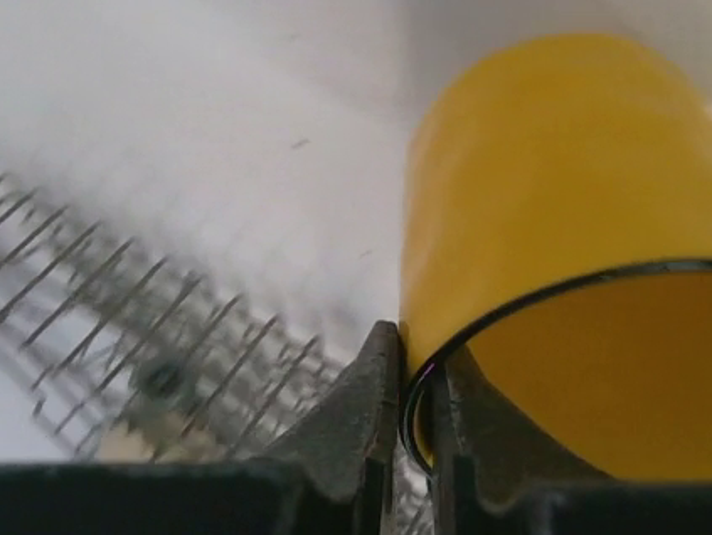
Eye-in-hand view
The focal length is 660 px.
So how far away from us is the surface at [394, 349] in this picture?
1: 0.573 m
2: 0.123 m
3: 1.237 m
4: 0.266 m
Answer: 2
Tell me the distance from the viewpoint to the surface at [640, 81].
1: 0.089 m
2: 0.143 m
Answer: 2
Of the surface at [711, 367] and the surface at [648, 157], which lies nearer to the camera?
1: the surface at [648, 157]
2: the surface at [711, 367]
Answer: 1
